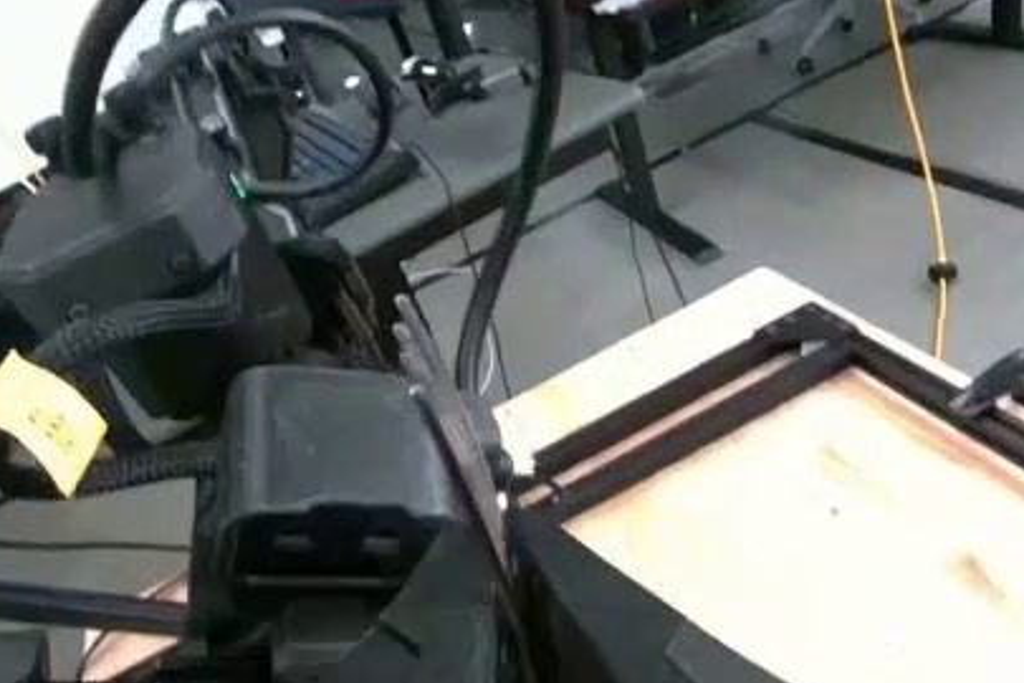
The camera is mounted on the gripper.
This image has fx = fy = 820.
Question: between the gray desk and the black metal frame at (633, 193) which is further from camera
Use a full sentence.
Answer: As for the gray desk and the black metal frame at (633, 193), the farther away is the black metal frame.

